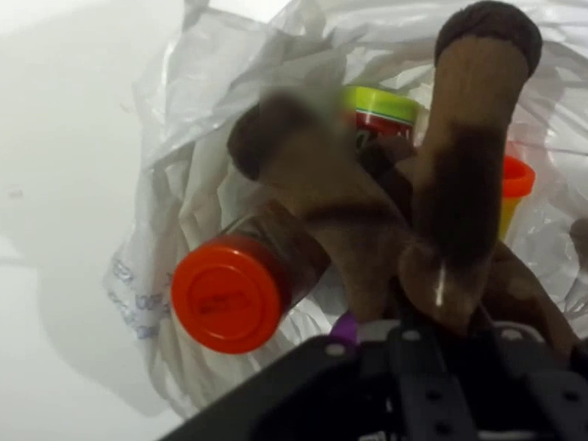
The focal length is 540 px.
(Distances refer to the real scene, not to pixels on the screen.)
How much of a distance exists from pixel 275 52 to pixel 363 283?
0.083 meters

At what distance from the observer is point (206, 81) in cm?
19.0

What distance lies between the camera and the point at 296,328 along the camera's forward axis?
306 millimetres

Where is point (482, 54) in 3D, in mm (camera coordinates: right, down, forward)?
(48, -42, 136)

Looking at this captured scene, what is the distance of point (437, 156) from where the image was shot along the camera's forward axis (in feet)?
0.446

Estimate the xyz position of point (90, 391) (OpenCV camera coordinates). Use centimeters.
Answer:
(-13.9, 11.8, 37.9)

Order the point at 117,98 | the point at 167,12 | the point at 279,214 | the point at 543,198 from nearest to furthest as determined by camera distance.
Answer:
the point at 279,214 < the point at 543,198 < the point at 167,12 < the point at 117,98

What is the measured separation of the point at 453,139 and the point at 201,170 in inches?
4.48

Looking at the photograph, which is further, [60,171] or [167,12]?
[60,171]

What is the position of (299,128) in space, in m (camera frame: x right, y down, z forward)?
(0.002, -0.027, 0.162)

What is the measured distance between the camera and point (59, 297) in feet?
1.186

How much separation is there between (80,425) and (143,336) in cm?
22.3

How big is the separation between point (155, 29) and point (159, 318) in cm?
15.8

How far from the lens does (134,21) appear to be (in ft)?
0.970

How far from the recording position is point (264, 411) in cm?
9.9

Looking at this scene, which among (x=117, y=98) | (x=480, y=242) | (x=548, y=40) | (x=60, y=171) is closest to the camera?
(x=480, y=242)

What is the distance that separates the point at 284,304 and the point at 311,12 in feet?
0.346

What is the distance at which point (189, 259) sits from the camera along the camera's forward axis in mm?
201

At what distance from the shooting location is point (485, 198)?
132 mm

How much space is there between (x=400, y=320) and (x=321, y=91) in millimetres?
127

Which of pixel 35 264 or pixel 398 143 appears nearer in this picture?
pixel 398 143

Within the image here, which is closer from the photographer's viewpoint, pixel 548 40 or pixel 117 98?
pixel 548 40

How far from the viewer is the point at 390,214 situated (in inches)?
6.15
